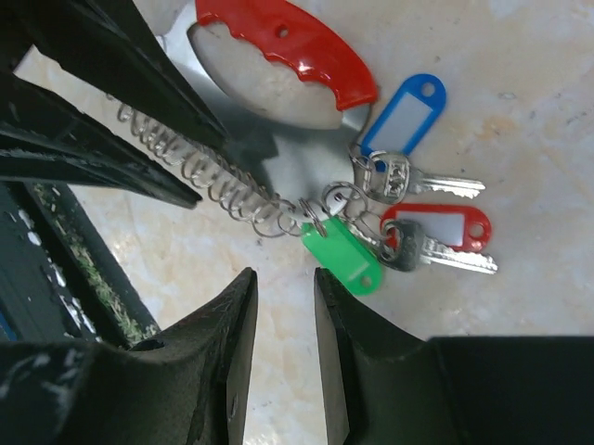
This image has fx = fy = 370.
Suppose the picture is shown in a mirror. Does the blue tag @ column 418, row 104 then appear on the left?

yes

To close the sideways distance to the blue tag @ column 418, row 104, should the arm shift left or right as seen by the wrist camera?

right

